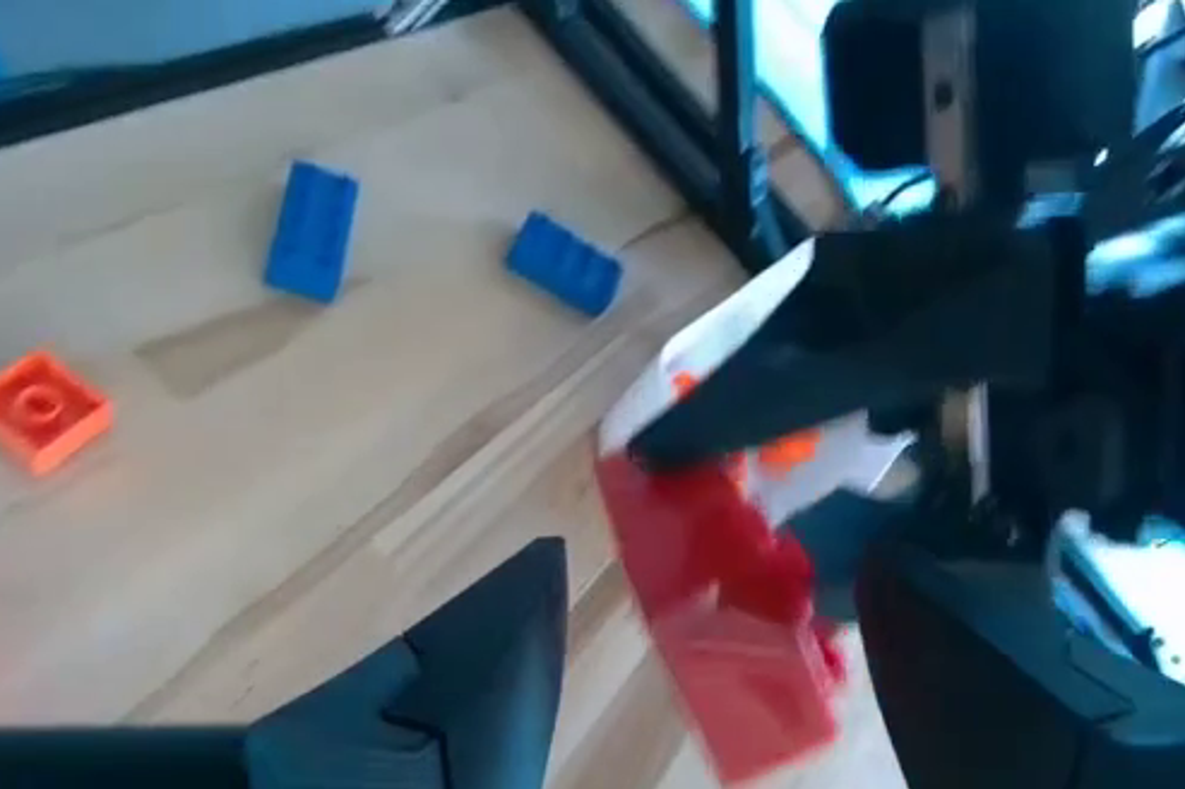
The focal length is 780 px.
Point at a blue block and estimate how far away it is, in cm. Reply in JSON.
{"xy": [554, 260], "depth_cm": 44.5}
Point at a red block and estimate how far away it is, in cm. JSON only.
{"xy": [719, 576], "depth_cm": 14.3}
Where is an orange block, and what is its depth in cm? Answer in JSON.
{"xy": [37, 407], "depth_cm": 28.2}
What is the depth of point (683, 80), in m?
0.596
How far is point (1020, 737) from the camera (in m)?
0.068
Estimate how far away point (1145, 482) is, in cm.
16.6
